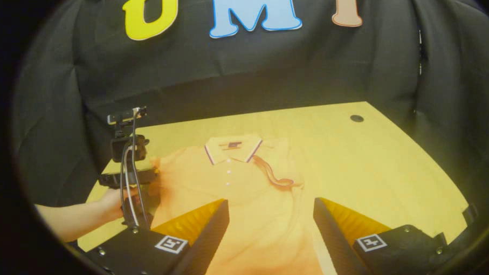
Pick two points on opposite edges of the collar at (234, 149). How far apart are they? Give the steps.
True size ≈ 15.7 cm
Edge pixels: (206, 152), (259, 147)
Apparent size = √((259 - 206)² + (152 - 147)²) = 53 px
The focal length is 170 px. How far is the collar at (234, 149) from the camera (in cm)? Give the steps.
Depth = focal length × true size / apparent size = 170 × 15.7 / 53 = 50.4 cm
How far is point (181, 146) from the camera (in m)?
0.516
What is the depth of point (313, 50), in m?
0.585
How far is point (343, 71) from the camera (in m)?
0.635
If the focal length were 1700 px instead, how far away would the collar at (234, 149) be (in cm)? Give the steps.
Depth = focal length × true size / apparent size = 1700 × 15.7 / 53 = 503.6 cm
